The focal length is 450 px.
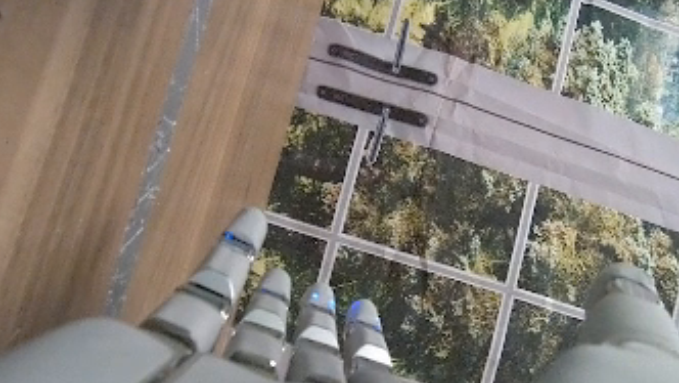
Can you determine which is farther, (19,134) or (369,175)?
(369,175)

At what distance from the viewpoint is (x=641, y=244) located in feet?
1.599

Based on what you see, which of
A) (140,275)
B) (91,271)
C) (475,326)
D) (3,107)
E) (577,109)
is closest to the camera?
(3,107)

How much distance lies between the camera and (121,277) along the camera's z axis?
0.756ft

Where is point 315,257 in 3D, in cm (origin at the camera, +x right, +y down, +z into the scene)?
(-2.4, 6.8, 49.5)

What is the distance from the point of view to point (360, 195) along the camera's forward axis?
50.6 centimetres

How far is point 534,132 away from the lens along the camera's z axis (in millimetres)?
516

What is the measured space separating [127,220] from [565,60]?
1.646ft

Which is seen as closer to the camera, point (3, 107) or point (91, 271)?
point (3, 107)

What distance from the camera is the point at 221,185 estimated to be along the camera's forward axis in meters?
0.351

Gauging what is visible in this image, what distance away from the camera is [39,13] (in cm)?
15.4

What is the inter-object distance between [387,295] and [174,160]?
28.6cm

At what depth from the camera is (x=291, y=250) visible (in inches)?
19.57

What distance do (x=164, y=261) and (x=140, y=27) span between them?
0.122 m

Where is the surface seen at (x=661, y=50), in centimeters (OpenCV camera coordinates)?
(38.5, -15.3, 54.1)

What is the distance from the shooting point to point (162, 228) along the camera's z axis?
0.870 feet

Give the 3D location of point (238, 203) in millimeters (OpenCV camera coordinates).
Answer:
(-84, 13, 400)

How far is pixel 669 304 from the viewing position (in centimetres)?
47.2

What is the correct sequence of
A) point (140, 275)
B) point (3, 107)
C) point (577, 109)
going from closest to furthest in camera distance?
point (3, 107), point (140, 275), point (577, 109)

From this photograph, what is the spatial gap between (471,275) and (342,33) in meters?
0.289

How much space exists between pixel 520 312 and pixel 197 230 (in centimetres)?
34.5

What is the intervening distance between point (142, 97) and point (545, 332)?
436 mm

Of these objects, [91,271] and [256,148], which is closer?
[91,271]
